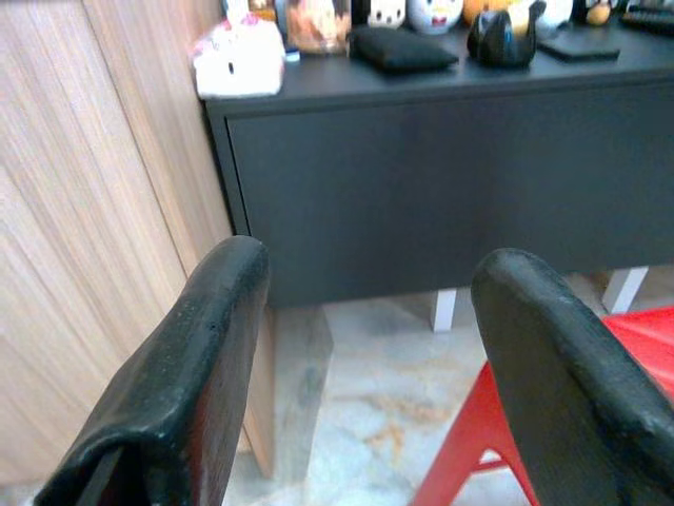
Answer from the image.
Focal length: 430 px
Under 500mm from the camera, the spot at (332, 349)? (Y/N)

N.

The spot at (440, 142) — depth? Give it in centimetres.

55.3cm.

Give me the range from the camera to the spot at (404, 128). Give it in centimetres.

53.6cm.

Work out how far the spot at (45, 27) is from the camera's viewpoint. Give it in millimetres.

287mm.

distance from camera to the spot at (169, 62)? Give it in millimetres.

404mm.

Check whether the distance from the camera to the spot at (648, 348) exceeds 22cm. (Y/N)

Y.

